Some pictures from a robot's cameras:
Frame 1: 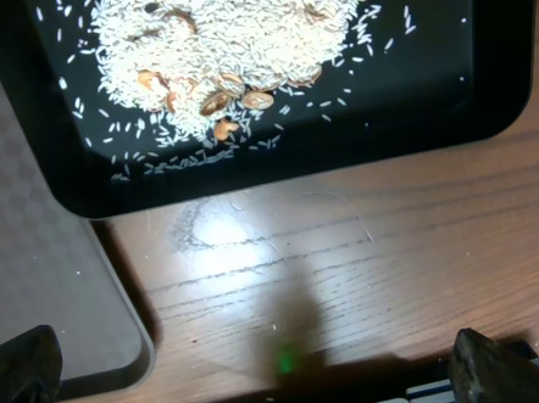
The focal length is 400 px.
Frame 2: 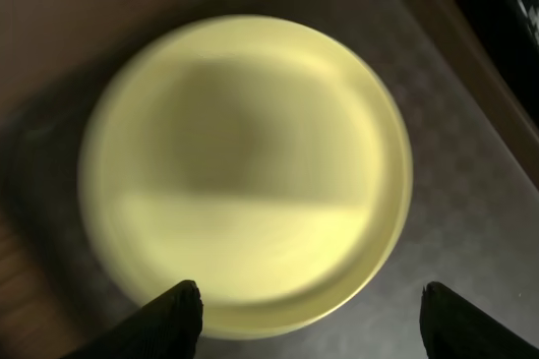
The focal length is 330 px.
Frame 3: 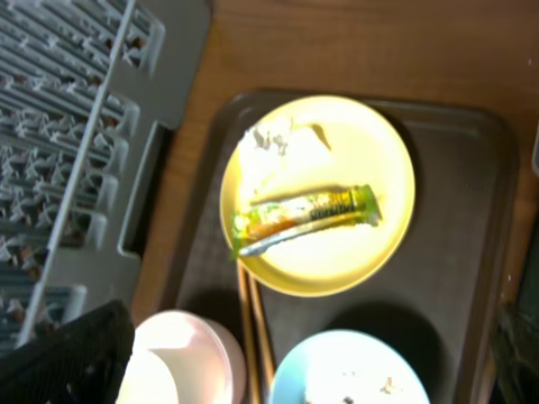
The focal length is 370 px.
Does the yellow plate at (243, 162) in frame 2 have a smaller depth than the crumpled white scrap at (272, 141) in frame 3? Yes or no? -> Yes
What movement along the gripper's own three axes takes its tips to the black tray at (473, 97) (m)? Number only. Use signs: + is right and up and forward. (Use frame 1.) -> [0.134, 0.038, 0.176]
